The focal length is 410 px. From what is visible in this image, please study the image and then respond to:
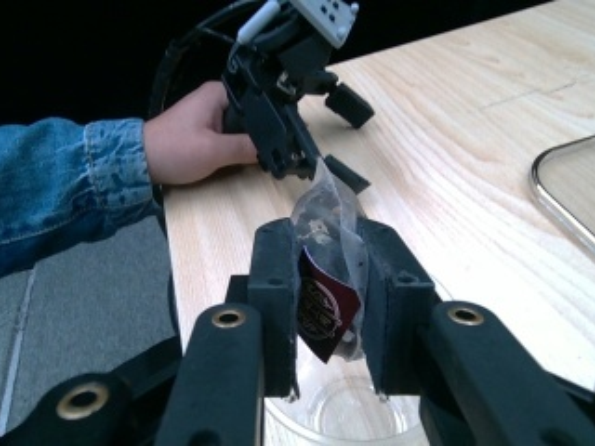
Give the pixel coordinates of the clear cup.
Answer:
[341,415]

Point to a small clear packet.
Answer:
[326, 270]

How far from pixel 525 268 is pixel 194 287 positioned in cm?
20.8

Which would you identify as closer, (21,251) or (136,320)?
(21,251)

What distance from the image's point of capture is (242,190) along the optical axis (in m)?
0.33

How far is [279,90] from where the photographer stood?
26.9 centimetres

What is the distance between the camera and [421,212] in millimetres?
288

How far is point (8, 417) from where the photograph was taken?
960mm

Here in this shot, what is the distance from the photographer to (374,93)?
0.41 m

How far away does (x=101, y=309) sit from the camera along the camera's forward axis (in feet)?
3.74

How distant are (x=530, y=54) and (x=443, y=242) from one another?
27.1cm

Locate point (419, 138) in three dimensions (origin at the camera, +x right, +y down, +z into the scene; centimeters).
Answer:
(10.3, -7.2, 34.6)

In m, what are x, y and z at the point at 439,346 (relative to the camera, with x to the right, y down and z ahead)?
(0.023, 0.020, 0.067)

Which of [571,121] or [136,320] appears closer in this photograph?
[571,121]

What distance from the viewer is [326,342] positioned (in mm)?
95

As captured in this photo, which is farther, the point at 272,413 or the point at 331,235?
the point at 272,413

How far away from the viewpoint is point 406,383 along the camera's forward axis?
0.262 feet

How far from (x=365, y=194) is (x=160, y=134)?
16.0 cm

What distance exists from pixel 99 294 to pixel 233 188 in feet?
3.36
